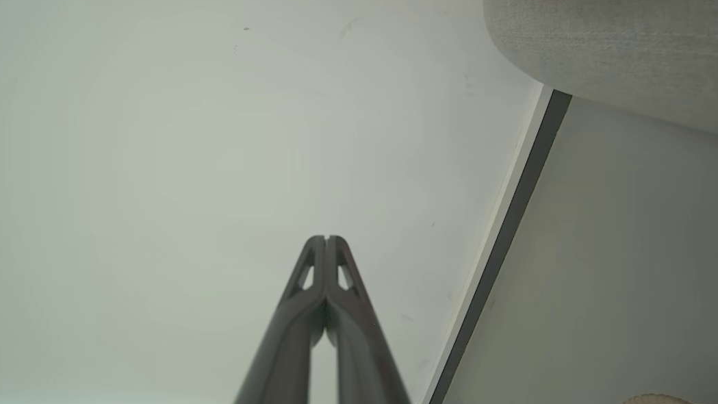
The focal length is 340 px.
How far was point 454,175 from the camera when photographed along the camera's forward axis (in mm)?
703

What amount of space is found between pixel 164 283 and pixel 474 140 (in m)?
0.731

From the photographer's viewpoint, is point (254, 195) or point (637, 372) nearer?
point (637, 372)

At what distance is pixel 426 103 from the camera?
2.062ft

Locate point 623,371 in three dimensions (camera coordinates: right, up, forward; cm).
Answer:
(40.4, -25.9, 51.2)

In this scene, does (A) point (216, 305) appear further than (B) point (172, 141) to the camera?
Yes

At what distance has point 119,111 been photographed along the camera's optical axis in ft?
1.816

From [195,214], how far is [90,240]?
0.766 feet

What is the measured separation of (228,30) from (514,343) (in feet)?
2.757

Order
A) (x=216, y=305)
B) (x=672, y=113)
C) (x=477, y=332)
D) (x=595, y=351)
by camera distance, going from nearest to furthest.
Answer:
1. (x=672, y=113)
2. (x=595, y=351)
3. (x=216, y=305)
4. (x=477, y=332)

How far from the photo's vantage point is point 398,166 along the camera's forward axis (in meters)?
0.676

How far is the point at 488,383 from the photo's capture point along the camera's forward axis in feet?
2.707

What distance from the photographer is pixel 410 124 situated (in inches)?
25.25

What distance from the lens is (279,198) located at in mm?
668

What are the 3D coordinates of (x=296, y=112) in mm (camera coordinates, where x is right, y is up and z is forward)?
(-114, 159, 601)

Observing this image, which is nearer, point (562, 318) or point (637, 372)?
point (637, 372)

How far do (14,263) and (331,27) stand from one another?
32.00 inches

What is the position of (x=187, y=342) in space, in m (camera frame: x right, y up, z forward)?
(-0.441, -0.358, 0.800)

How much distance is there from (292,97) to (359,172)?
0.189 m

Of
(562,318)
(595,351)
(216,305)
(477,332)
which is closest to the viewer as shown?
(595,351)

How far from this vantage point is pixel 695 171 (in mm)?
452

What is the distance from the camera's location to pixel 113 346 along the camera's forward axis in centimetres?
77.0

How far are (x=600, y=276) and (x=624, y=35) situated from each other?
495 millimetres
